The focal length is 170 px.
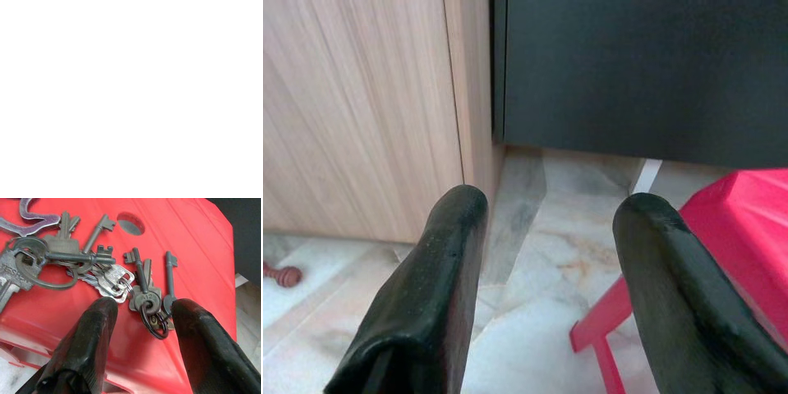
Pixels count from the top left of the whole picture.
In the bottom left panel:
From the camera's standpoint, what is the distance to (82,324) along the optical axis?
66mm

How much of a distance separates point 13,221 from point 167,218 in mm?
145

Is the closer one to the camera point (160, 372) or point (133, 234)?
point (160, 372)

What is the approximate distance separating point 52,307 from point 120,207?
0.115m

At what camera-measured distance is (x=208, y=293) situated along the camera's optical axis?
0.152m

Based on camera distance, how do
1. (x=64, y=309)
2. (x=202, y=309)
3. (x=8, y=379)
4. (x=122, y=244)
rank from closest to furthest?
(x=202, y=309), (x=64, y=309), (x=122, y=244), (x=8, y=379)

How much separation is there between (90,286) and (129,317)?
0.113 ft

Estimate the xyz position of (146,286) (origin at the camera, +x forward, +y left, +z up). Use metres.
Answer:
(0.118, -0.012, 0.006)

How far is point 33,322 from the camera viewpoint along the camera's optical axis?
0.090m

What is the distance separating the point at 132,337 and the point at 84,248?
6.7 centimetres

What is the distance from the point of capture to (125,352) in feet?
0.327

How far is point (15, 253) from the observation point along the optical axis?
84mm

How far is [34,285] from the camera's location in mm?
102

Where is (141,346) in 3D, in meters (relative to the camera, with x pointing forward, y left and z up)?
(0.105, -0.007, -0.033)

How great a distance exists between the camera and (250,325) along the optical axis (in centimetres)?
86.5

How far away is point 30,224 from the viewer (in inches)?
4.31

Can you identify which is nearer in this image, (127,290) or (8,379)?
(127,290)
